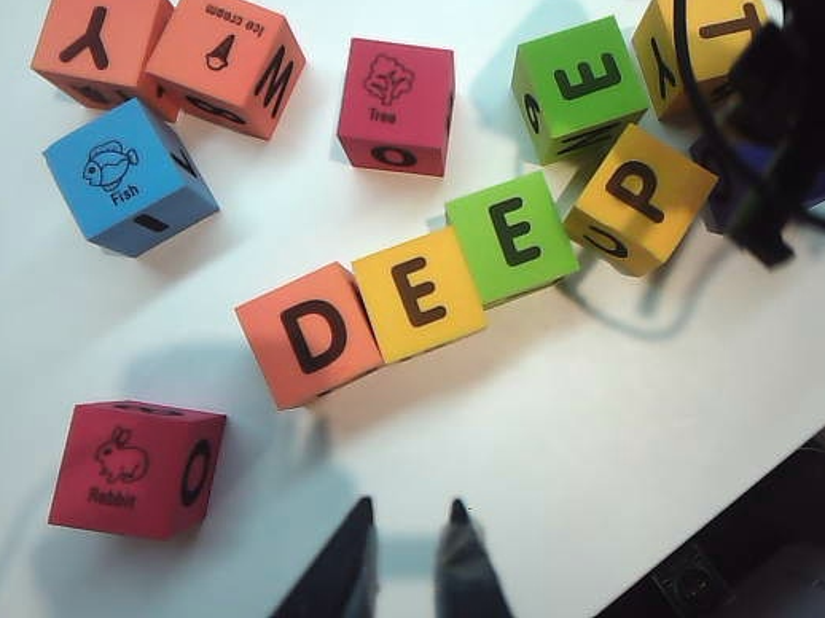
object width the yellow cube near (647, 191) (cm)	5
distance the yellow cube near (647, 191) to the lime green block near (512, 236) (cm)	7
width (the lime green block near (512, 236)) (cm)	5
